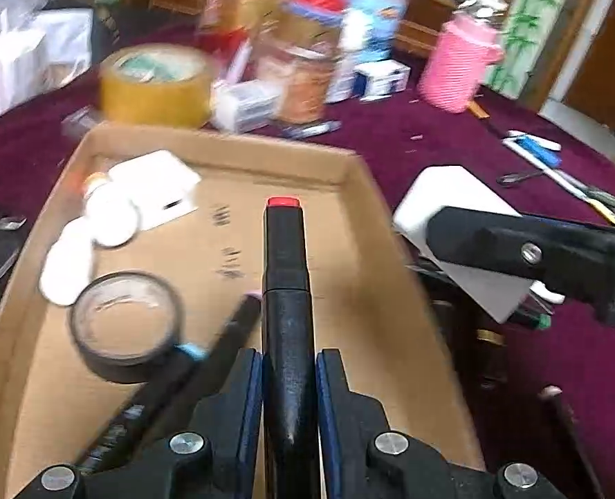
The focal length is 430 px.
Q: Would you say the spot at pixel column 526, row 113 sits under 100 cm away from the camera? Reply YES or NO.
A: YES
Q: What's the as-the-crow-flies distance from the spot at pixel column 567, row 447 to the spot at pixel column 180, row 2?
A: I'd say 148.7 cm.
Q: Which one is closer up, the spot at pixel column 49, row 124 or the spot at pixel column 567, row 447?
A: Closer: the spot at pixel column 567, row 447
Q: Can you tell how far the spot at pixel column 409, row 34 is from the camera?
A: Close to 115.7 cm.
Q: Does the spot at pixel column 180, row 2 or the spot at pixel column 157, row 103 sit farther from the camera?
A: Probably the spot at pixel column 180, row 2.
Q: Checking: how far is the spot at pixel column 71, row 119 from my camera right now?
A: Looks like 31.4 cm.
